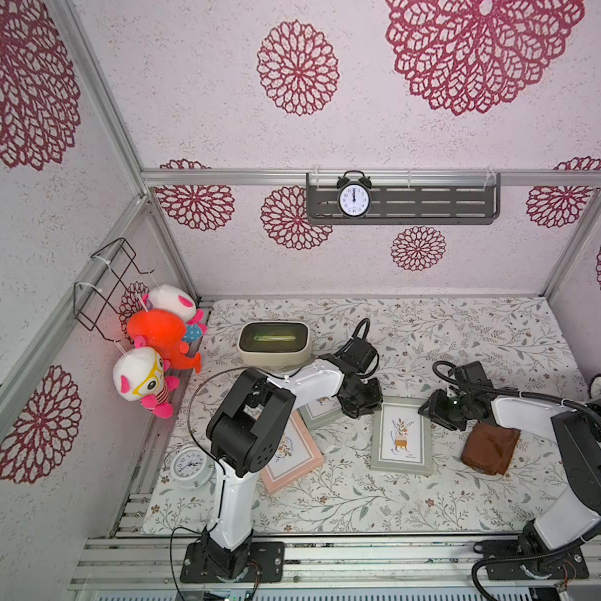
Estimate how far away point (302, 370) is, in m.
0.658
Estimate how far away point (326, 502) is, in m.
0.836
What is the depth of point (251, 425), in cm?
54.7
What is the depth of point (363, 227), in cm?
109.5
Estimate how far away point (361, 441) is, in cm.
92.7
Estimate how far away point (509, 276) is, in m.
1.231
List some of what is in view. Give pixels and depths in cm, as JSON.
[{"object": "black alarm clock", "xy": [353, 197], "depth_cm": 91.3}]
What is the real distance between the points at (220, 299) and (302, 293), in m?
0.273
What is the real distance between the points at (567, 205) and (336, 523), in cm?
101.7
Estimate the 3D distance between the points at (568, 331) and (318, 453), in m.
0.849
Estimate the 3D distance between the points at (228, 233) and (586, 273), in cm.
105.4
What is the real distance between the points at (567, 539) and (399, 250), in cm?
83.3
